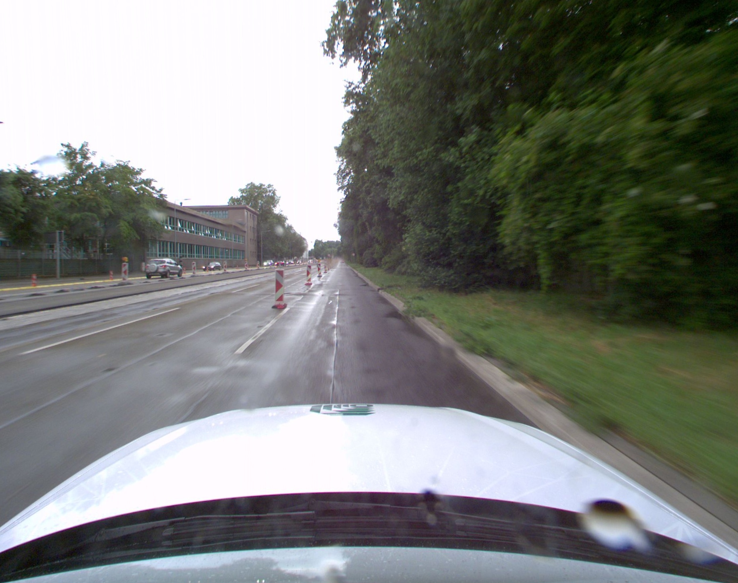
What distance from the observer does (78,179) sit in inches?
1411

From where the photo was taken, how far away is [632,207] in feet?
21.2

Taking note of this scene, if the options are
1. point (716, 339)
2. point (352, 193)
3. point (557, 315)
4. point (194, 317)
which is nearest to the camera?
point (716, 339)

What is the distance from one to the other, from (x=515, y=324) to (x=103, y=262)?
46.8 m

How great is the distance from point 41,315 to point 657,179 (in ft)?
48.0

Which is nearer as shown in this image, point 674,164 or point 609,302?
point 674,164

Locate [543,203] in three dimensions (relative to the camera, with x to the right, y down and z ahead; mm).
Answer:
(3345, -1707, 7714)

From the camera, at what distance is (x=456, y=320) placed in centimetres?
854

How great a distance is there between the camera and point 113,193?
40.8 m

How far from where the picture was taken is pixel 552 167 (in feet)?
24.8

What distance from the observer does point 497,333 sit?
23.2 feet

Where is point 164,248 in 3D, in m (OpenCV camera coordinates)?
(-31.08, -6.32, 55.30)

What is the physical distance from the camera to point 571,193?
7.46m

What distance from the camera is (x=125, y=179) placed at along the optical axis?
41662 millimetres

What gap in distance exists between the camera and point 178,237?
2360 inches

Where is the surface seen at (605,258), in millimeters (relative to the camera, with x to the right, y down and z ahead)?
(4037, -590, 7021)

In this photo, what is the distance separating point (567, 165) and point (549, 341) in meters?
3.39

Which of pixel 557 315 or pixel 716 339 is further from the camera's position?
pixel 557 315

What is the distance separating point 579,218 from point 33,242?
4064cm

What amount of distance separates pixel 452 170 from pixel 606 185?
835 centimetres

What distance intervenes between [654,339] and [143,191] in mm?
47749

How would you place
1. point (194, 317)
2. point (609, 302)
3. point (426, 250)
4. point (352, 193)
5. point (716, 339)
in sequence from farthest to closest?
point (352, 193) > point (426, 250) > point (194, 317) > point (609, 302) > point (716, 339)

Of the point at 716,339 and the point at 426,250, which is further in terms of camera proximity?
the point at 426,250
